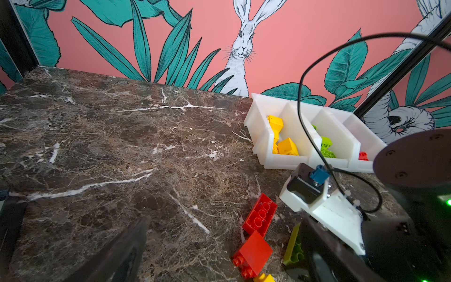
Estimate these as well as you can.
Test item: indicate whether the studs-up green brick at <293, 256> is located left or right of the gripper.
right
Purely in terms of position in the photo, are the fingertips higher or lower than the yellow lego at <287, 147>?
lower
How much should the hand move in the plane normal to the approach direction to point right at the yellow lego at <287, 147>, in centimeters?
right by 15.2 cm; down by 9.8 cm
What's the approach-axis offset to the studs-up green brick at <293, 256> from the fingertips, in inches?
approx. 2.7 in
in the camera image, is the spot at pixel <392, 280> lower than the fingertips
yes
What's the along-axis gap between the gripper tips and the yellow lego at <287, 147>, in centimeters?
approx. 25.3 cm
